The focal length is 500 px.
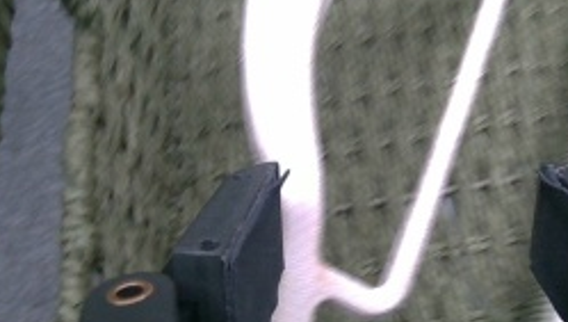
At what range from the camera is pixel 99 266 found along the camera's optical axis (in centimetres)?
13.0

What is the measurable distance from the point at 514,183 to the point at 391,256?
0.057 meters

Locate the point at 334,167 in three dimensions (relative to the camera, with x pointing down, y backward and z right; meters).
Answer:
(0.003, -0.195, 0.020)

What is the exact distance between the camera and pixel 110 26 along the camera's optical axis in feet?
0.521

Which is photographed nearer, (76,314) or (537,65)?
(76,314)

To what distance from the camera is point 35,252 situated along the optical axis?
875 mm

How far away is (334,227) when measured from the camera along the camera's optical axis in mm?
186

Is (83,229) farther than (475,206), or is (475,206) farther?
(475,206)

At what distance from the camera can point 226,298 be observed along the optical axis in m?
0.070

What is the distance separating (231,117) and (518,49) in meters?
0.126

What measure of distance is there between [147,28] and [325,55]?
0.071m

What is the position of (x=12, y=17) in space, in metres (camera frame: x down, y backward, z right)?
(-0.028, -0.106, -0.052)

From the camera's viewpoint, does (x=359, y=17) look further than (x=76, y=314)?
Yes

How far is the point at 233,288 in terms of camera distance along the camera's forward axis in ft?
0.232

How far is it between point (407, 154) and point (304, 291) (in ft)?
0.365

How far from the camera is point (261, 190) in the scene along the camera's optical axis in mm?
88

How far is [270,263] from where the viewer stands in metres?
0.088
